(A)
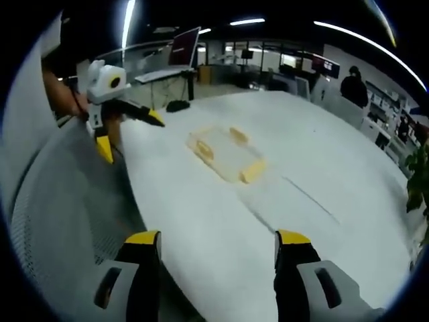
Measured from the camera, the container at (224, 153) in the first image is 316 mm away.
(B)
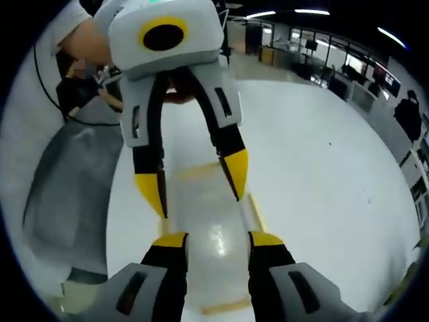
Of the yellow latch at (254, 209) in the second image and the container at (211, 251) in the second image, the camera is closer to the container.
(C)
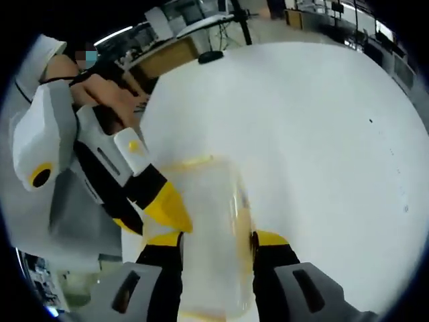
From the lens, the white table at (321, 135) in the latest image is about 191 mm away.
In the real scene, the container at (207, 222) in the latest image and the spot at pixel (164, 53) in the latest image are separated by 2005 mm, point to point.
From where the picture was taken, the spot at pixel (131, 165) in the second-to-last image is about 292 mm away.
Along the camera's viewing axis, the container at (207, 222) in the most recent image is 196 mm out.
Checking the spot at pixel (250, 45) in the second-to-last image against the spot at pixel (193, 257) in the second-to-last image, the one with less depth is the spot at pixel (193, 257) in the second-to-last image.
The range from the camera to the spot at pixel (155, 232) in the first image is 98 mm.
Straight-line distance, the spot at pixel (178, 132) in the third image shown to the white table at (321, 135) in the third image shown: 286 mm.
